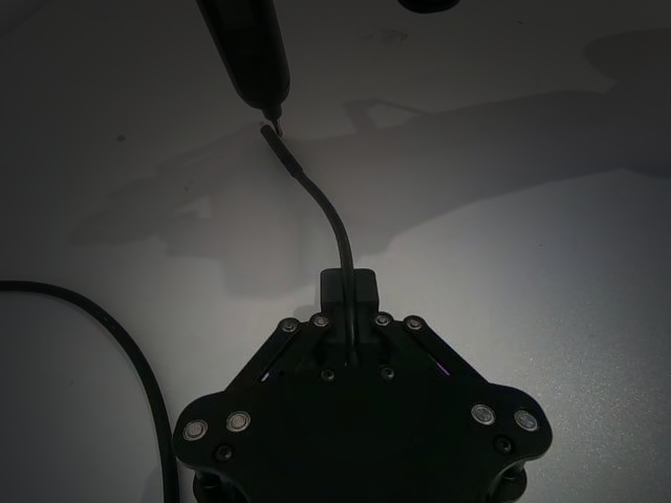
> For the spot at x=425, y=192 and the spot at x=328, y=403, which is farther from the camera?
the spot at x=425, y=192
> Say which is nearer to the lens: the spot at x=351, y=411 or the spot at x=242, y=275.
the spot at x=351, y=411
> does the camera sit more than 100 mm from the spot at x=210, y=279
yes
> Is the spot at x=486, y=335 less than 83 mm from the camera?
no
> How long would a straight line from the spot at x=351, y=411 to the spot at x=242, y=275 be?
113 mm
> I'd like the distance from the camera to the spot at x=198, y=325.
192 mm
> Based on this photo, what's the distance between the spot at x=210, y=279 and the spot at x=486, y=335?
132 mm
